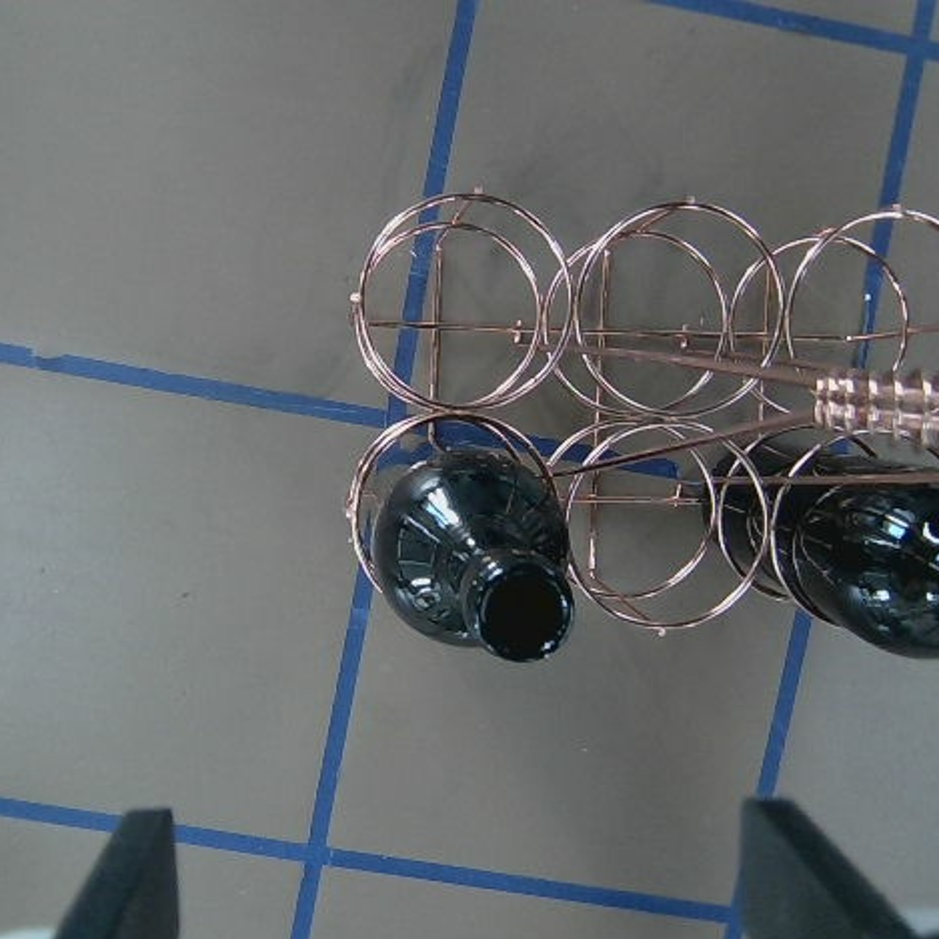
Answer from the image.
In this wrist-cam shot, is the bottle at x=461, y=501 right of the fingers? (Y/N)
Y.
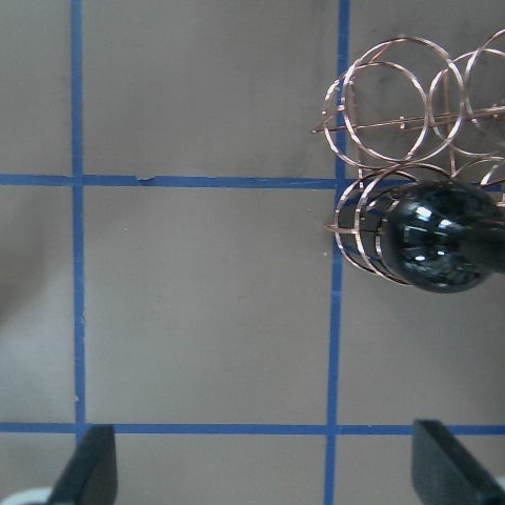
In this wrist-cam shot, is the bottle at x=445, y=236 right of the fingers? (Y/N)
Y.
